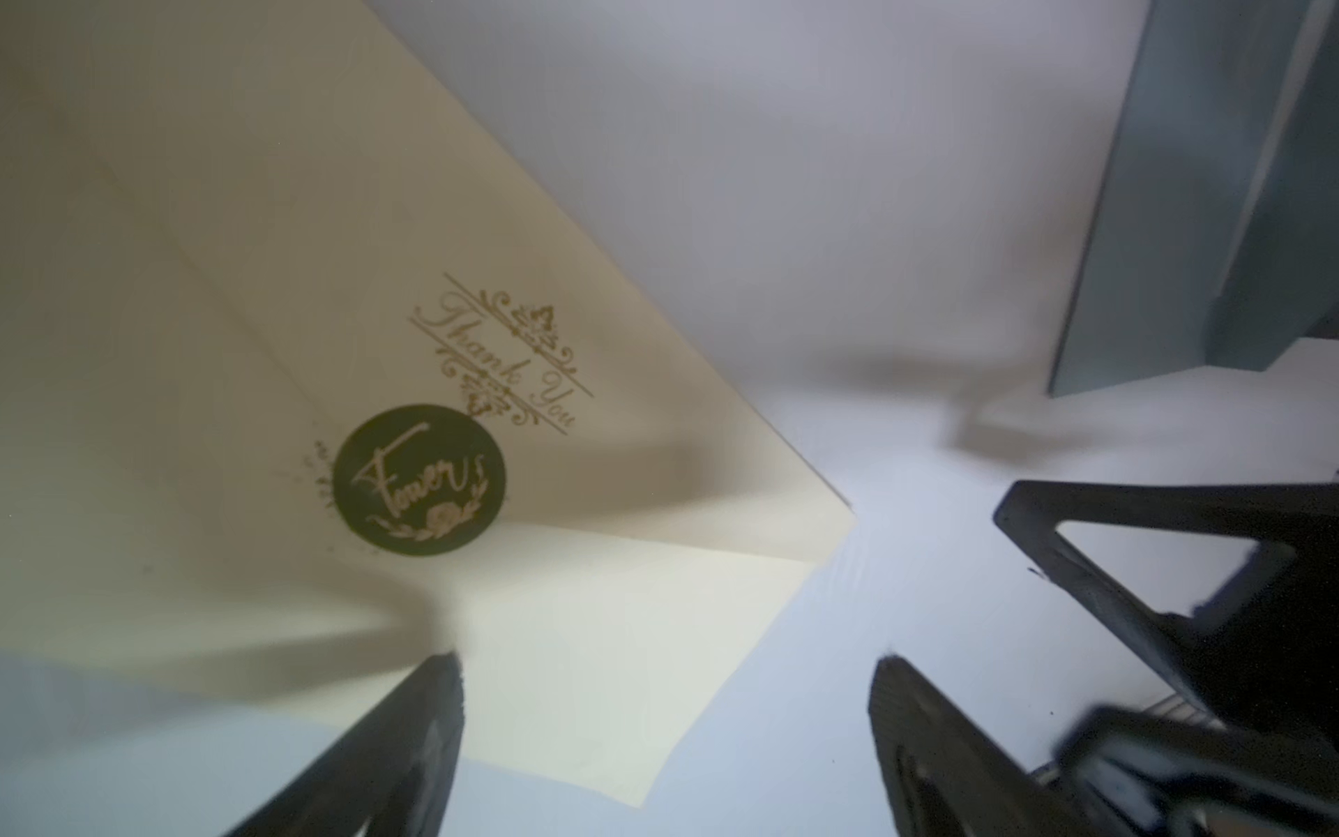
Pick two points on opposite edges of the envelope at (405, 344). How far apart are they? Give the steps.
Physical span ≈ 11.9 cm
Opposite edges: (312, 718), (464, 109)
Span in pixels = √((464 − 312)² + (718 − 109)²) = 628 px
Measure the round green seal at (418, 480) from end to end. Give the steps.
Physical span ≈ 3.0 cm
Opposite edges: (411, 405), (425, 554)
Span in pixels = √((425 − 411)² + (554 − 405)²) = 150 px
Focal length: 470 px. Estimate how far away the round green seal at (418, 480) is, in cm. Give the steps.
Distance from the camera = focal length × physical span ÷ span in pixels = 470 × 3.0 ÷ 150 = 9.4 cm
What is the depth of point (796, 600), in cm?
15.0
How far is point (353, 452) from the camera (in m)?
0.086
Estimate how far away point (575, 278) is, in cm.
9.3
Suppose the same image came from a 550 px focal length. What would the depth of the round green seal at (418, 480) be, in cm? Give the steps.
Distance from the camera = focal length × physical span ÷ span in pixels = 550 × 3.0 ÷ 150 = 11.0 cm
